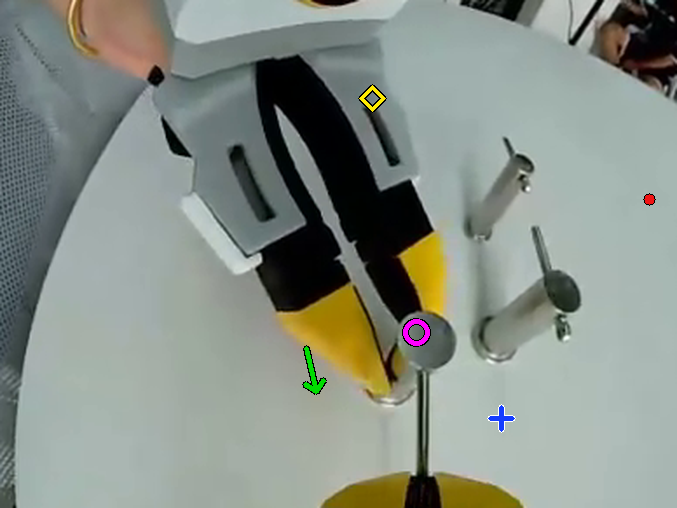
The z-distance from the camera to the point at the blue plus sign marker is 15.8 cm.
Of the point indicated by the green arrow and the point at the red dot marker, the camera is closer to the point indicated by the green arrow.
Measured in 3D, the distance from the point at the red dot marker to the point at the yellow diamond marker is 31.5 cm.
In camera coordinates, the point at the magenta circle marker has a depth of 11.1 cm.
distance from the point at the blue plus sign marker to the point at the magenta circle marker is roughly 9.2 cm
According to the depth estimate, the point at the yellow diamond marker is 13.1 cm from the camera.
